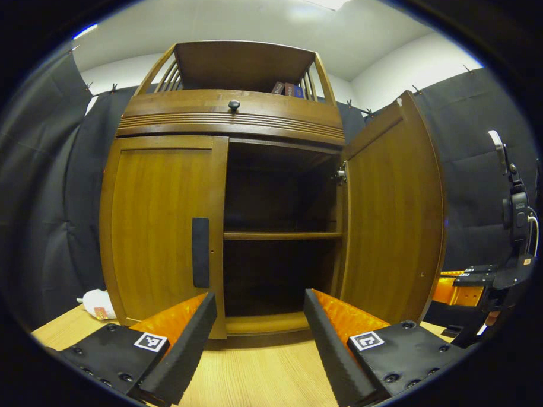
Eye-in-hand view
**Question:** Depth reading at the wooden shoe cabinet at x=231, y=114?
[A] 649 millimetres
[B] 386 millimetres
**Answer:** [B]

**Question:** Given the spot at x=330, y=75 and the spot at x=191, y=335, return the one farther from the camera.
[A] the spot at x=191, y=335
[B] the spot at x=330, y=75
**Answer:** [B]

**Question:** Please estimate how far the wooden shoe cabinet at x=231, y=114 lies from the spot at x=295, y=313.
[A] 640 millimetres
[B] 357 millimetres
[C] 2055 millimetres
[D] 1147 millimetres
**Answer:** [A]

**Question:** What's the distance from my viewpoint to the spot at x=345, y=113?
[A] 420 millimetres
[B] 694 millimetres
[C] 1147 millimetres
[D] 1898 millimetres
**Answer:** [C]

